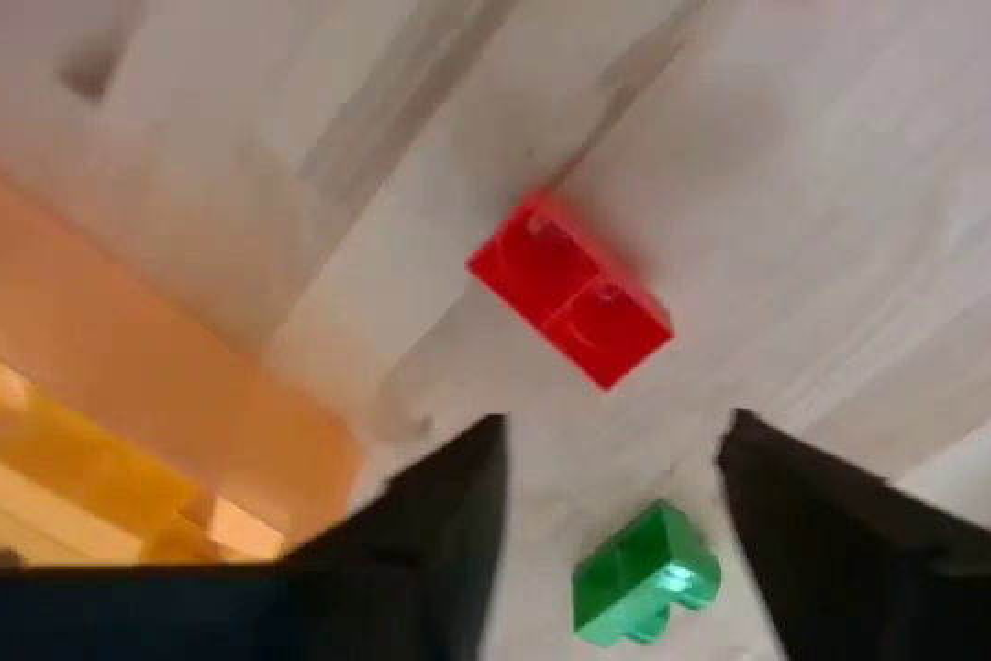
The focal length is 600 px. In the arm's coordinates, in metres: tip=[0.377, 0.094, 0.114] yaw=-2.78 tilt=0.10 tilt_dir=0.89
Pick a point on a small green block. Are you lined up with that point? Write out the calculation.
Small green block: pixel (645, 573)
Spot straight below the gripper: (612, 280)
Offset right in the picture ≈ 0.018 m
Offset up in the picture ≈ -0.122 m
Picture right, in the arm's axes = (cos(yaw), sin(yaw)) = (cos(-2.78), sin(-2.78)) = (-0.935, -0.354)
Picture up, in the arm's axes = (-sin(yaw), cos(yaw)) = (0.354, -0.935)
Move = offset right × picture right + offset up × picture up = 0.018 × (-0.935, -0.354) + (-0.122) × (0.354, -0.935) = (-0.060, 0.108) m
New position = tip + move = (0.377, 0.094) + (-0.060, 0.108) = (0.317, 0.202) m
Distance to move = √((-0.060)² + 0.108²) = 0.124 m
Lined up (within 0.02 m)? 0.124 ≥ 0.02, so no
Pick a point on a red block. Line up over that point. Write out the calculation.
Red block: pixel (571, 292)
Spot straight below the gripper: (612, 280)
Offset right in the picture ≈ -0.013 m
Offset up in the picture ≈ -0.005 m
Picture right, in the arm's axes = (cos(yaw), sin(yaw)) = (cos(-2.78), sin(-2.78)) = (-0.935, -0.354)
Picture up, in the arm's axes = (-sin(yaw), cos(yaw)) = (0.354, -0.935)
Move = offset right × picture right + offset up × picture up = -0.013 × (-0.935, -0.354) + (-0.005) × (0.354, -0.935) = (0.010, 0.009) m
New position = tip + move = (0.377, 0.094) + (0.010, 0.009) = (0.387, 0.103) m
Distance to move = √(0.010² + 0.009²) = 0.013 m
Lined up before the move (within 0.02 m)? 0.013 < 0.02, so yes
